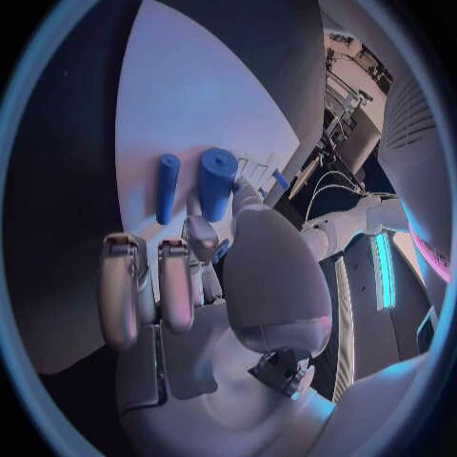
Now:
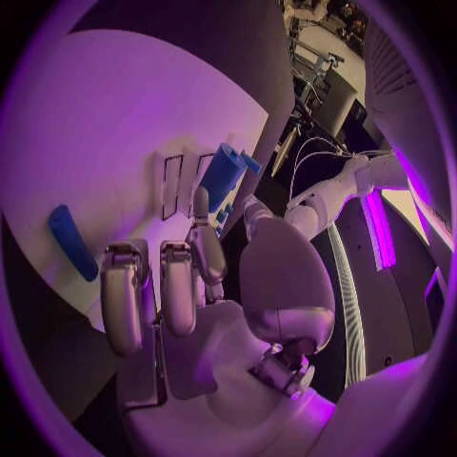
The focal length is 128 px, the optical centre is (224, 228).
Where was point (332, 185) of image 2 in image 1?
[345, 216]
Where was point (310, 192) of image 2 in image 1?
[325, 219]
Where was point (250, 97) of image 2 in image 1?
[290, 128]
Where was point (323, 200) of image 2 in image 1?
[334, 228]
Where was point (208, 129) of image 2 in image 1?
[260, 147]
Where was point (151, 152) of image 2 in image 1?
[229, 151]
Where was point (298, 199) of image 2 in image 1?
[313, 222]
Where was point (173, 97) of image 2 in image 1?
[251, 119]
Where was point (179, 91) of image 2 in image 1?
[254, 117]
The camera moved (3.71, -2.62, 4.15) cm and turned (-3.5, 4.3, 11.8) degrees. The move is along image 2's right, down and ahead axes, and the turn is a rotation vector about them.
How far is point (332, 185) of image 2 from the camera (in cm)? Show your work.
Match in image 1: (345, 216)
Lens distortion: too large to triangulate
Depth by eye ≈ 30.1 cm
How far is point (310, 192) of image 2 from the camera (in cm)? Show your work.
Match in image 1: (325, 219)
Lens distortion: too large to triangulate
Depth by eye ≈ 31.6 cm
